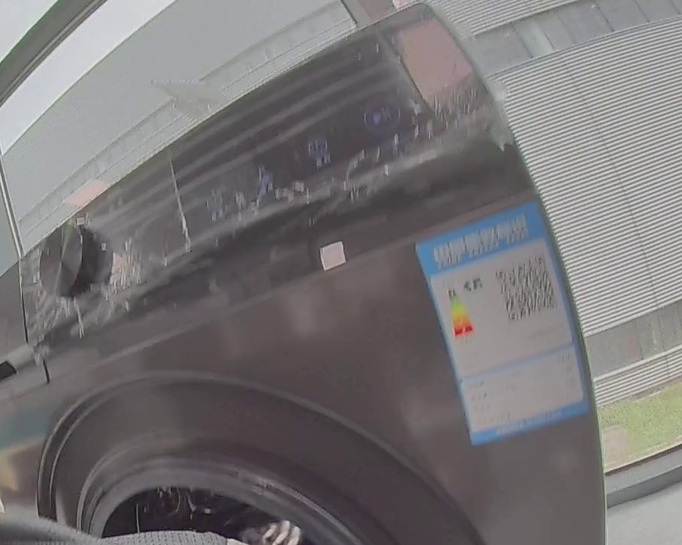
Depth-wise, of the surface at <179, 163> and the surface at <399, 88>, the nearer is the surface at <399, 88>.
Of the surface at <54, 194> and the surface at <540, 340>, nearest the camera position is the surface at <540, 340>.
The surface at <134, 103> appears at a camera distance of 112.4 centimetres.
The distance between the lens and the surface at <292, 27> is 104.7 centimetres.
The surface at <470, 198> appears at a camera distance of 20.7 centimetres.
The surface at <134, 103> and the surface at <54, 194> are 45.9 centimetres apart.
